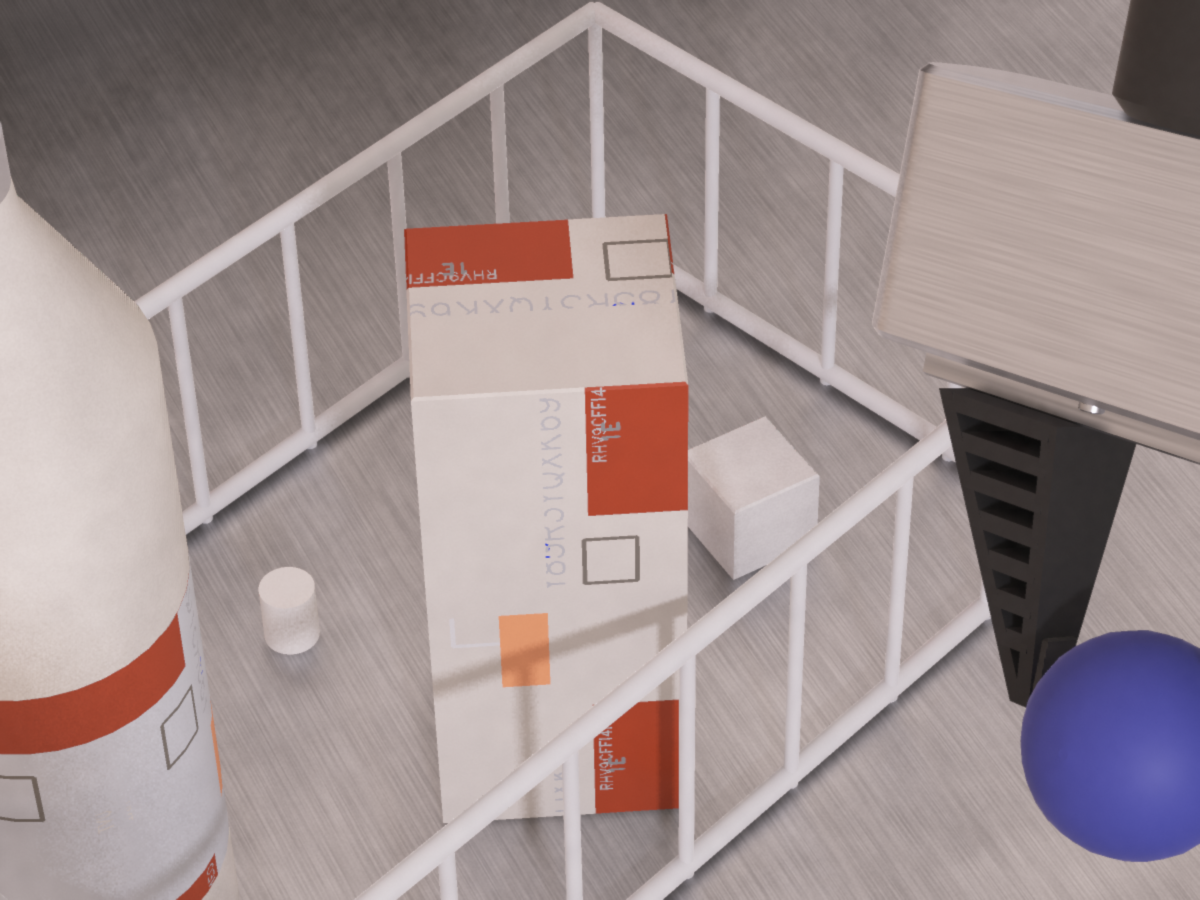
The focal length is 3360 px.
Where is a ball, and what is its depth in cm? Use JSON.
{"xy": [1119, 745], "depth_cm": 60.2}
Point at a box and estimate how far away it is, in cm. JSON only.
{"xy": [550, 498], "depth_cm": 94.8}
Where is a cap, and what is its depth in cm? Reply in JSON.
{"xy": [289, 610], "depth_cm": 108.4}
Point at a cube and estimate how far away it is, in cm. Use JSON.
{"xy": [750, 496], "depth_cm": 110.1}
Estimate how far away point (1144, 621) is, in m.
1.104
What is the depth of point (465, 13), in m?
1.338
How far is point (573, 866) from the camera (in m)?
0.971
